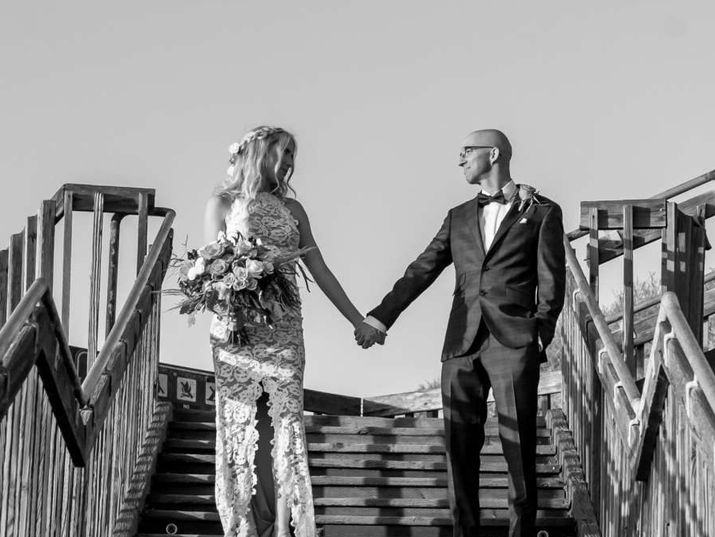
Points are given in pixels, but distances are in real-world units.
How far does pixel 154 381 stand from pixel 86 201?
3.96 ft

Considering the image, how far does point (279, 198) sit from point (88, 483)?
169 cm

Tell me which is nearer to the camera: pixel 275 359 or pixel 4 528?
pixel 4 528

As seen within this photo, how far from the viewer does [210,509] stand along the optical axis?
1000 cm

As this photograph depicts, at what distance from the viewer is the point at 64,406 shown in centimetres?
809

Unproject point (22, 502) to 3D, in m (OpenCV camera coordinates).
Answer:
(-1.19, 0.83, 7.41)

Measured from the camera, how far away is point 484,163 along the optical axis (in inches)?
375

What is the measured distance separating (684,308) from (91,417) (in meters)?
3.40

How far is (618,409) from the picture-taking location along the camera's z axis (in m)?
8.68

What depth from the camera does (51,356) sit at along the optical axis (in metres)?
7.83

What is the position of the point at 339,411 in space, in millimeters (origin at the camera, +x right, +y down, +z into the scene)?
(-146, 1145, 16547)

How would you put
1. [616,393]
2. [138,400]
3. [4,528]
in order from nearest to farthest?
[4,528]
[616,393]
[138,400]

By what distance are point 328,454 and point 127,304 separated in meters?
1.30

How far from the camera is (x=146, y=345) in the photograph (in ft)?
35.2

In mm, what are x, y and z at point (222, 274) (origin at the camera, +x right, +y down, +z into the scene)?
(-600, 26, 9207)

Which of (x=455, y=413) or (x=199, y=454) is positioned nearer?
(x=455, y=413)

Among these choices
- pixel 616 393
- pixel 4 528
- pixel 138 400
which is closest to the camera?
pixel 4 528

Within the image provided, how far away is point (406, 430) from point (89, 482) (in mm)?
2616

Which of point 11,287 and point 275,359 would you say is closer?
point 275,359

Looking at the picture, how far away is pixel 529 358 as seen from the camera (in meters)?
9.04

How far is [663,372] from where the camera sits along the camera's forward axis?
24.6ft

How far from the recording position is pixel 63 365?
26.4 ft

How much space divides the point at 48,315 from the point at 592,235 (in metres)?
3.92
